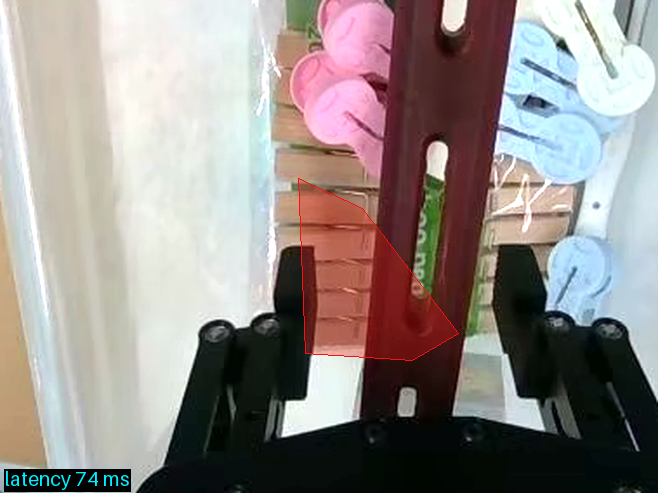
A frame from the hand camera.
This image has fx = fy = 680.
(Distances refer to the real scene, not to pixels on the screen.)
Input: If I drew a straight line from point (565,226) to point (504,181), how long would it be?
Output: About 1.4 in
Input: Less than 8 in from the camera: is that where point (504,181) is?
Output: No
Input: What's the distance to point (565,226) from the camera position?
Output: About 10.9 in
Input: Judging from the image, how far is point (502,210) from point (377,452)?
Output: About 6.6 in
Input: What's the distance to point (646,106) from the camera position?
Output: About 10.5 in
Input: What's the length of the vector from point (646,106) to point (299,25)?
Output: About 5.6 in
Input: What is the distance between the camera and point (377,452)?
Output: About 4.8 in
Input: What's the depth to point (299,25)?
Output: About 10.0 in
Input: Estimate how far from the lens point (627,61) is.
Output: About 9.0 in
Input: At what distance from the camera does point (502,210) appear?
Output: About 10.6 in
